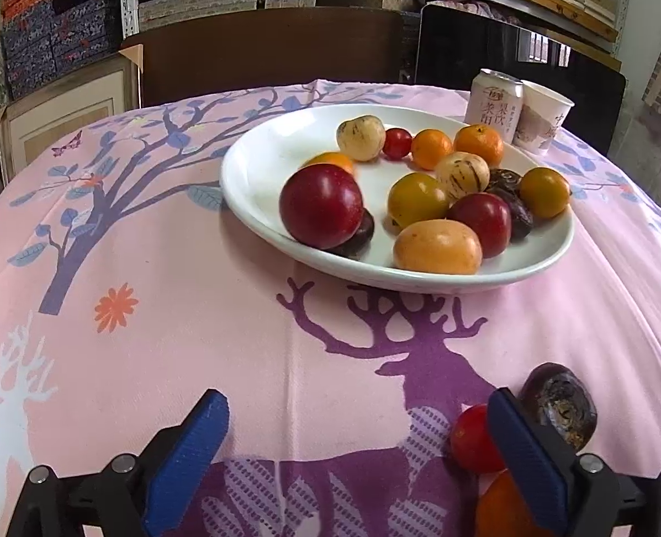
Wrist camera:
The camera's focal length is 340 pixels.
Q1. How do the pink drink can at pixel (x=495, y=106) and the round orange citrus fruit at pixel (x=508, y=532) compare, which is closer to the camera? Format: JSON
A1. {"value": "round orange citrus fruit"}

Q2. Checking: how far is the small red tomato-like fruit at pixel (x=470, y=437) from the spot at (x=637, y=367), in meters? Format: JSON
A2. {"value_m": 0.143}

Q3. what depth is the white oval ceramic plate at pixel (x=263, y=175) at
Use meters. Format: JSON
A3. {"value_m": 0.242}

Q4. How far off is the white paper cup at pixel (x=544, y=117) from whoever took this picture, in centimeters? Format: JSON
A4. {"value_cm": 32.0}

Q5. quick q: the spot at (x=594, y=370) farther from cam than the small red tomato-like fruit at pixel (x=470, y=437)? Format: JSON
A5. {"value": true}

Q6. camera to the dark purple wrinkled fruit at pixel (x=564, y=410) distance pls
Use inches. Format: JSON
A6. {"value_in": 4.3}

